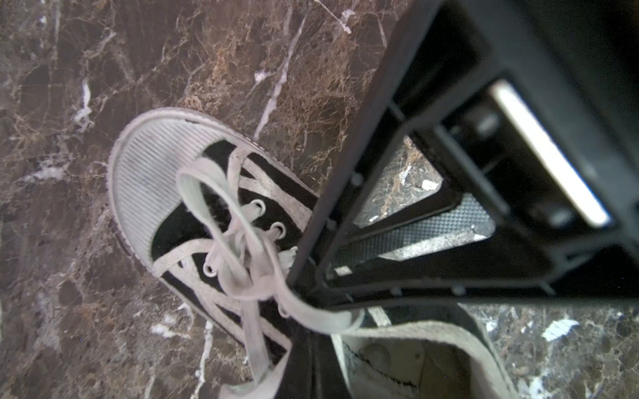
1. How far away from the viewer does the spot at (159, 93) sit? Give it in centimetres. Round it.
15
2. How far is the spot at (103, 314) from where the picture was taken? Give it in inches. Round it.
6
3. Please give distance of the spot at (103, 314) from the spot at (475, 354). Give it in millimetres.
223
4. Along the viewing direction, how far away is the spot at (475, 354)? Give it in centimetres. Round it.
9
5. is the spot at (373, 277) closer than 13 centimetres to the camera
Yep.
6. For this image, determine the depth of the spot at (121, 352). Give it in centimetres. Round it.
16
